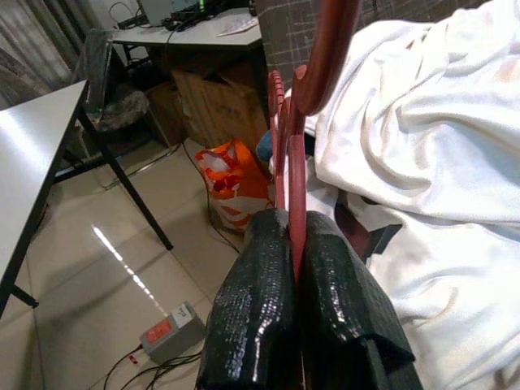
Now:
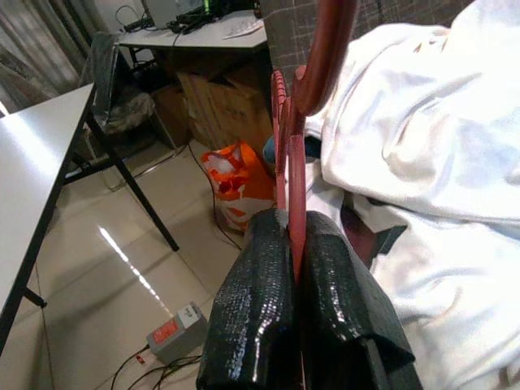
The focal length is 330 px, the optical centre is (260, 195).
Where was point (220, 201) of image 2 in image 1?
[214, 200]
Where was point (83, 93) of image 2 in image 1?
[75, 91]
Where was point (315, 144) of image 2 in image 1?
[309, 141]
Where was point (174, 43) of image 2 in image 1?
[168, 40]
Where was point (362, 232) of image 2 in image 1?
[356, 231]
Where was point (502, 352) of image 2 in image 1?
[498, 354]
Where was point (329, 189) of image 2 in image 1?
[323, 187]
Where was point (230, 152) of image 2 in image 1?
[224, 150]
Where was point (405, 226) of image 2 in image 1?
[400, 225]
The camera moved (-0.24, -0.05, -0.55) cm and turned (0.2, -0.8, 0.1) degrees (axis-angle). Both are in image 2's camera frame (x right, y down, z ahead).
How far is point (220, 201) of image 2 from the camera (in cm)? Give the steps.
Match in image 1: (214, 200)
Lens distortion: small
Without the rotation = (214, 200) rotated by (-0.2, 0.8, -0.1) degrees = (219, 201)
Parallax in x = 219 - 220 = -1 px, too small to triangulate
Depth by eye ≈ 120.3 cm
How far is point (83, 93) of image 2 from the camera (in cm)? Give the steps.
Match in image 1: (75, 91)
Lens distortion: small
Without the rotation = (75, 91) rotated by (-0.2, 0.8, -0.1) degrees = (81, 93)
Parallax in x = 81 - 83 = -2 px, too small to triangulate
Depth by eye ≈ 92.3 cm
